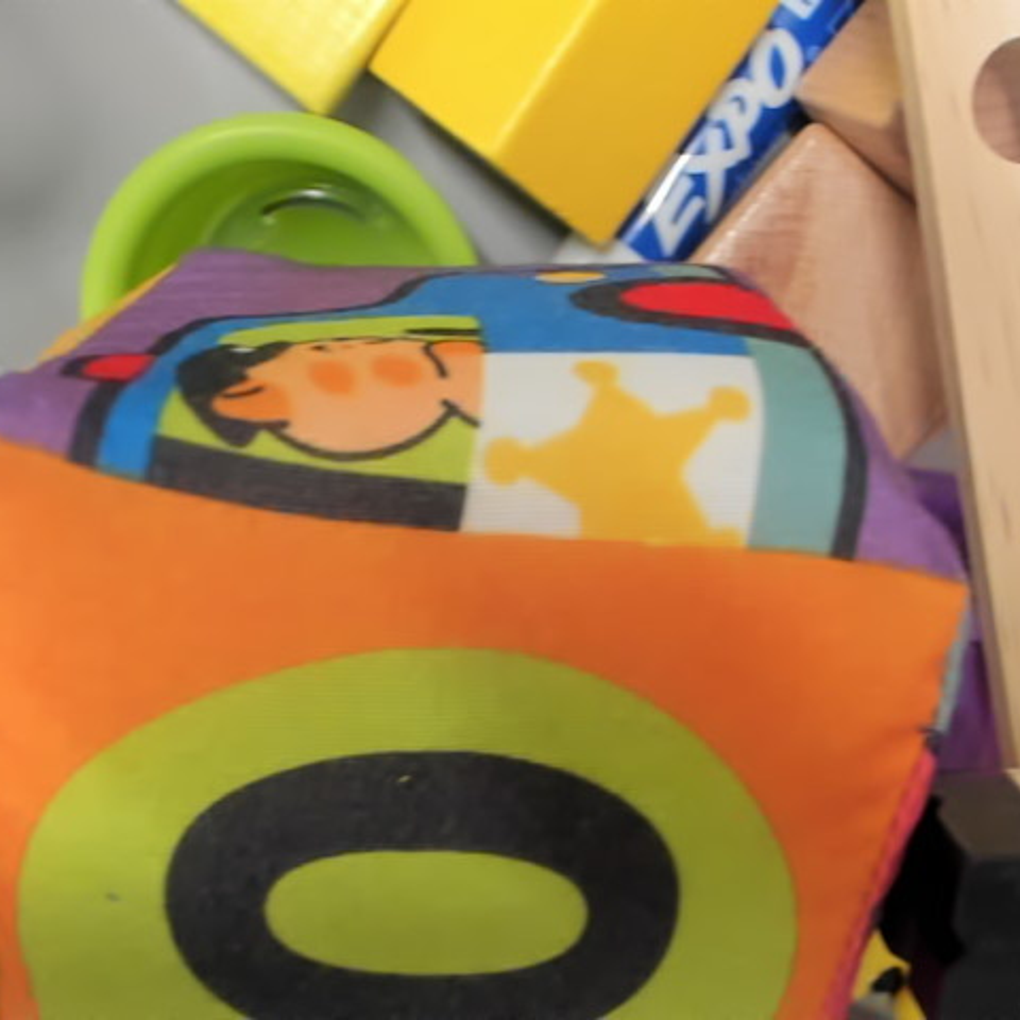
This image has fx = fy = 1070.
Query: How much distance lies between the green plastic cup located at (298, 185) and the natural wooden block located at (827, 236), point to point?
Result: Approx. 8.0 cm.
